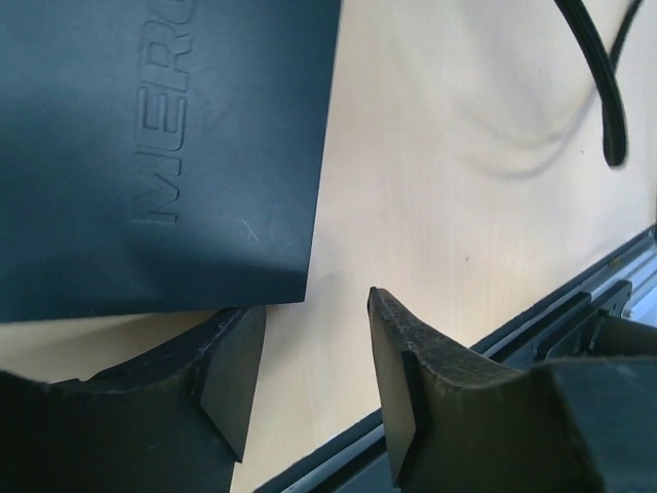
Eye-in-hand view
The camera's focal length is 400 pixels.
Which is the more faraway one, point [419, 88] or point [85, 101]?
Point [419, 88]
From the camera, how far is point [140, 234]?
101 mm
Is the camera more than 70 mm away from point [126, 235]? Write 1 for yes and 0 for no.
1
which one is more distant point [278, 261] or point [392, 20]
Point [392, 20]
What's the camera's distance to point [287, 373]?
168 mm
